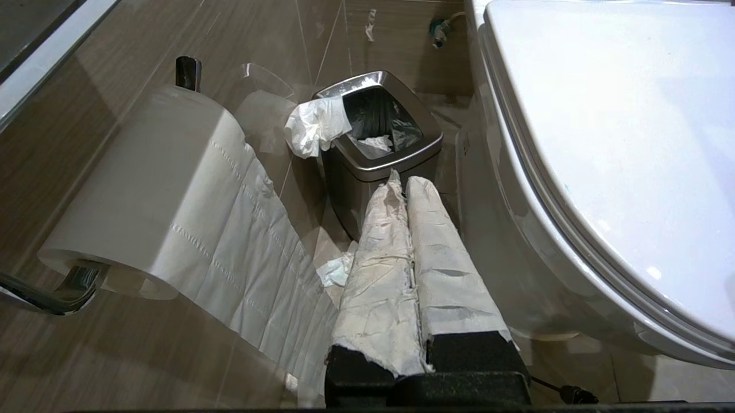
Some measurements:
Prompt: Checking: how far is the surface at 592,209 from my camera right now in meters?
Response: 0.343 m.

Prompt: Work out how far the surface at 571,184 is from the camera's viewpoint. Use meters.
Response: 0.358 m.

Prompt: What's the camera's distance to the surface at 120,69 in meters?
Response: 0.243 m.

